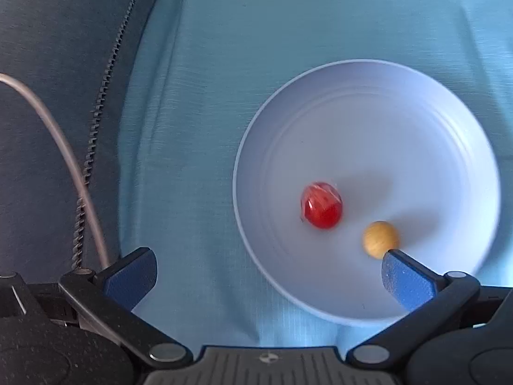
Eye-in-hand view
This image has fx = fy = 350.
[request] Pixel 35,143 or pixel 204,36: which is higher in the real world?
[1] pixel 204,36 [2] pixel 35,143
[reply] 2
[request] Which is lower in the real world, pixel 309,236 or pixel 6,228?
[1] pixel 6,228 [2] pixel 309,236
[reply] 2
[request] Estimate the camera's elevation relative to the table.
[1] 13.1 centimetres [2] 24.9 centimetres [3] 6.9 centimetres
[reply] 2
